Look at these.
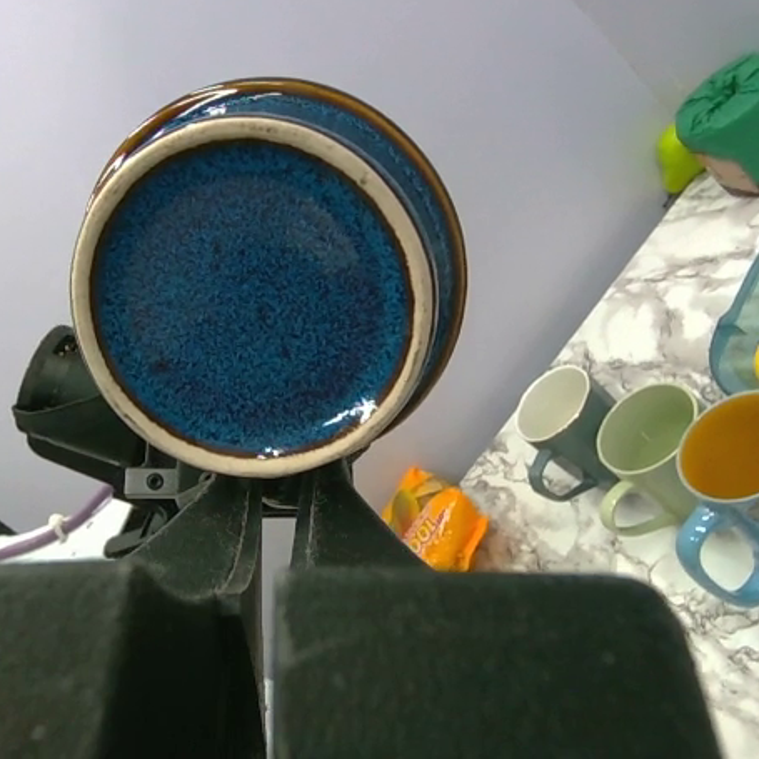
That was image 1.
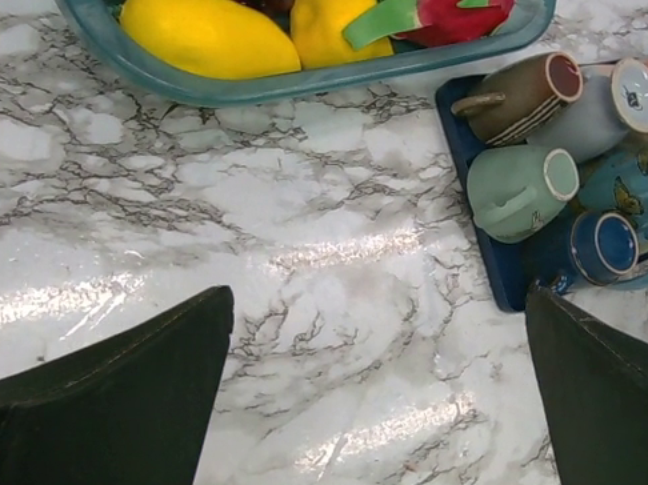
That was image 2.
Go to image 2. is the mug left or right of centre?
right
